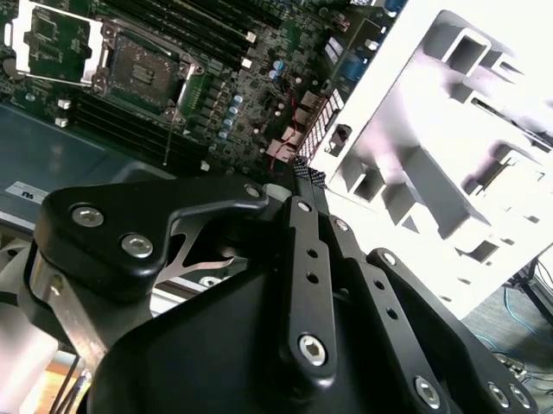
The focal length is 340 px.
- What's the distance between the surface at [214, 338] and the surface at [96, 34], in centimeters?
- approx. 33.0 centimeters
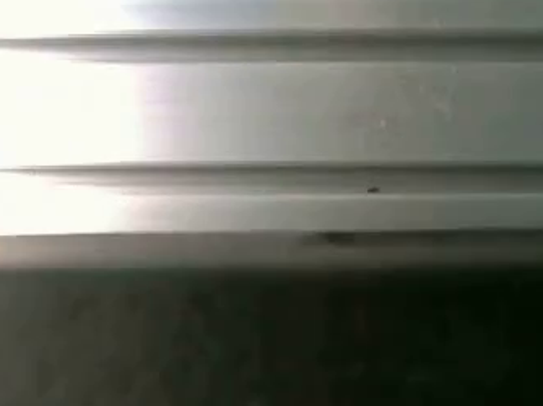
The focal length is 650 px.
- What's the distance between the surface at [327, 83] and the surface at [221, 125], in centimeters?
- approx. 3.4 centimeters
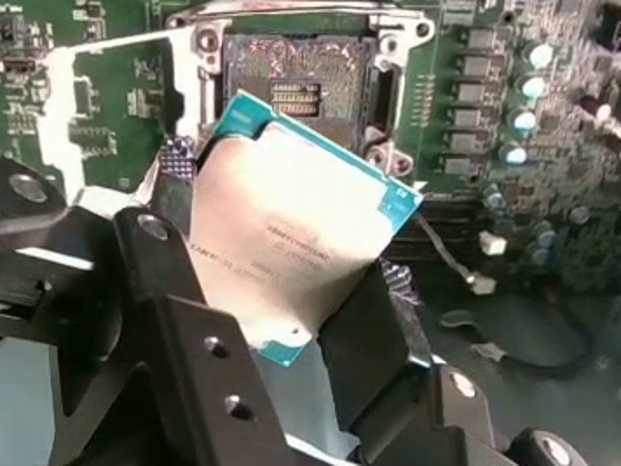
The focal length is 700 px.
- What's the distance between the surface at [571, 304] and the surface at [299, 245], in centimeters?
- approx. 22.2 centimeters
